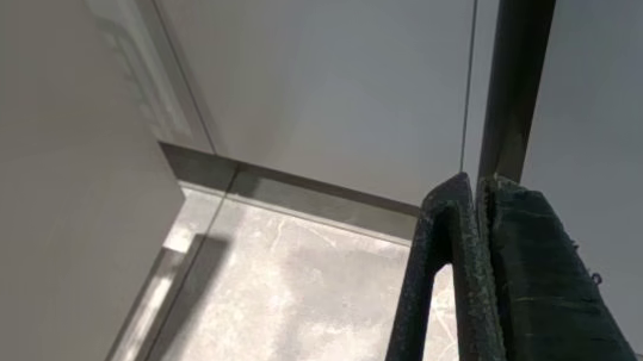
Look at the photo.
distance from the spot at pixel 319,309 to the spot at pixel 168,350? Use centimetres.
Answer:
approximately 17.6 cm
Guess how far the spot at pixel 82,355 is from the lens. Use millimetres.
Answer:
approximately 775 mm
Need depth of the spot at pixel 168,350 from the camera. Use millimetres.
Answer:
approximately 890 mm
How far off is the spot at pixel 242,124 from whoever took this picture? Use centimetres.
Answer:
approximately 85.2 cm
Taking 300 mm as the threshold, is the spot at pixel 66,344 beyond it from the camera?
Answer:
yes
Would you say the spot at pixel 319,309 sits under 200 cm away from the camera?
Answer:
yes
